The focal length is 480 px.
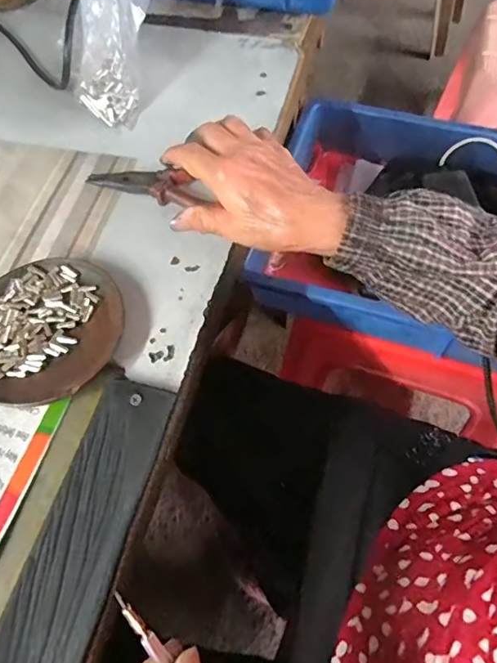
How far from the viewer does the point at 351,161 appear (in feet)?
2.08

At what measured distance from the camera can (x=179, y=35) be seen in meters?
0.53

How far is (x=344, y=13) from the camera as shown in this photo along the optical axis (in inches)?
64.86

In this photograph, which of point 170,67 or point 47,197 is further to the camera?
point 170,67

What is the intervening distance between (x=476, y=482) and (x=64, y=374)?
1.081ft

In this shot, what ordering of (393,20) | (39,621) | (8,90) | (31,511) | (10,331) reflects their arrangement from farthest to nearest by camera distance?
1. (393,20)
2. (8,90)
3. (10,331)
4. (31,511)
5. (39,621)

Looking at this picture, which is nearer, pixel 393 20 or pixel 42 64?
pixel 42 64

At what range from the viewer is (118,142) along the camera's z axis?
0.45m

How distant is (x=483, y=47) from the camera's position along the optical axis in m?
0.78

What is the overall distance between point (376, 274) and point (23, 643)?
0.30 meters

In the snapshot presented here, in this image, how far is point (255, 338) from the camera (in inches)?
42.40

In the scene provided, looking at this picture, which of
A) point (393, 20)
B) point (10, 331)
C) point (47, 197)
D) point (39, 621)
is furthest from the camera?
point (393, 20)

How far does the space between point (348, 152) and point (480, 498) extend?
0.45 m

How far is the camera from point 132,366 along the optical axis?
0.34m

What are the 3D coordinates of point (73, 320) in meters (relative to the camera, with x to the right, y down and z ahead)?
(-0.128, -0.009, 0.352)

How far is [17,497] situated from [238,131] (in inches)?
11.47

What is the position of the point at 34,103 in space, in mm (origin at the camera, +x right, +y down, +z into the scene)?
(-220, -236, 477)

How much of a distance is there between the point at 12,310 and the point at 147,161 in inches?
7.22

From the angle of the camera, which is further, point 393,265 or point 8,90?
point 8,90

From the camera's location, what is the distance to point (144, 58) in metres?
0.50

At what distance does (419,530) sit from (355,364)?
23.4 cm

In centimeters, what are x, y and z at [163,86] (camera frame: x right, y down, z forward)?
(-8.9, -25.6, 48.0)

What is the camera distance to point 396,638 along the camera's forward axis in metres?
0.31
